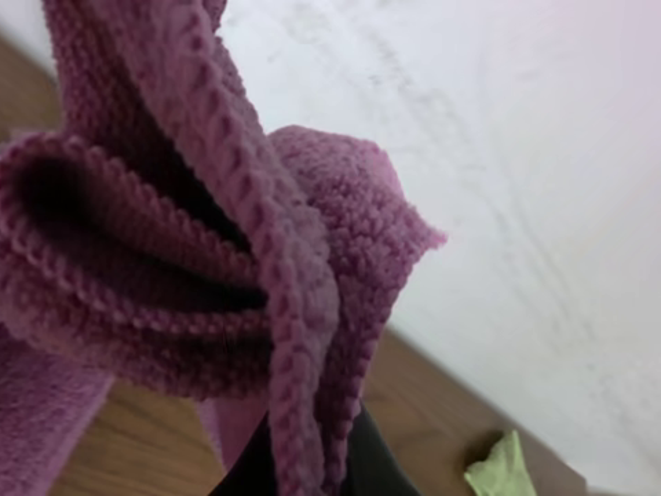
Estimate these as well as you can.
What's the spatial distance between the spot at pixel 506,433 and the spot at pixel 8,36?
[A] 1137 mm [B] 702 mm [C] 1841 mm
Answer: [B] 702 mm
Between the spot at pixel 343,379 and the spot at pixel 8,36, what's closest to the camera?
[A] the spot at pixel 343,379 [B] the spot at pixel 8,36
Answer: [A] the spot at pixel 343,379
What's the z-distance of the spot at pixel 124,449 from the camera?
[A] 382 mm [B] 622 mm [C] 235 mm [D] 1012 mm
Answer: [C] 235 mm
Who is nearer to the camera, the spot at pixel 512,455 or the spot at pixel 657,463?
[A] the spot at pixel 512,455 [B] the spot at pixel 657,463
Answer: [A] the spot at pixel 512,455
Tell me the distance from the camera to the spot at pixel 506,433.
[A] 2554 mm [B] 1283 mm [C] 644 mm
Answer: [C] 644 mm
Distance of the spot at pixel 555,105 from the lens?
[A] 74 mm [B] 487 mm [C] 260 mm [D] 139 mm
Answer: [C] 260 mm
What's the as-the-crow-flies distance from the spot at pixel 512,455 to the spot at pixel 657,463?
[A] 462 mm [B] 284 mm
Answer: [A] 462 mm
